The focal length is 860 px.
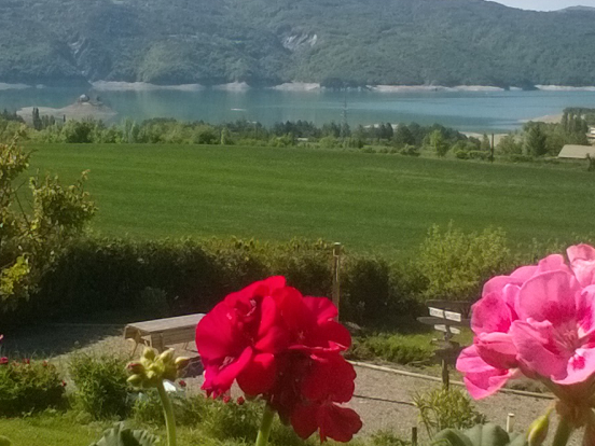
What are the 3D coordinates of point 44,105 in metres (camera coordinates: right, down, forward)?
(-20.45, -9.55, 68.12)

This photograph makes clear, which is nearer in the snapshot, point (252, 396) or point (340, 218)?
point (252, 396)

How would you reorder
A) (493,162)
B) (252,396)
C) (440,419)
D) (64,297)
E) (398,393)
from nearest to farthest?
1. (252,396)
2. (440,419)
3. (398,393)
4. (64,297)
5. (493,162)

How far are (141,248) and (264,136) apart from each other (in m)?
39.1

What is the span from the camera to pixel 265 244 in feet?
46.8

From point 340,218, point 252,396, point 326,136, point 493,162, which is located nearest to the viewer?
point 252,396

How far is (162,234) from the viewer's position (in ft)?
77.2

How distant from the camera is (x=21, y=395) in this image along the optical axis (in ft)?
24.3

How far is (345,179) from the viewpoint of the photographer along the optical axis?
37.5 m

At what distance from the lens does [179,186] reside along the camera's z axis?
3490 centimetres

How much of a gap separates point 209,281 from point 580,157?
2728 cm

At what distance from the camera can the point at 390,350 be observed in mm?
11542

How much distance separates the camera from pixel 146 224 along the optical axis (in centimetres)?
2666

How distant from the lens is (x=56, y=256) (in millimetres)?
6680

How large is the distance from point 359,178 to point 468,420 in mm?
30443

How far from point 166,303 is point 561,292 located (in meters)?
13.2

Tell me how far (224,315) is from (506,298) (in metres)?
0.31

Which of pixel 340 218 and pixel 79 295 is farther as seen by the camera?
pixel 340 218

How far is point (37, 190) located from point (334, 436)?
19.0 feet

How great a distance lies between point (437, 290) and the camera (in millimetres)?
14929

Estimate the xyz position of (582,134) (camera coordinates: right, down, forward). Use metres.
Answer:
(12.84, -4.05, 40.26)

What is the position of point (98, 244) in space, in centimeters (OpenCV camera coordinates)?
(-320, 34, 1369)

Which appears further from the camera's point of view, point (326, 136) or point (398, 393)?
point (326, 136)
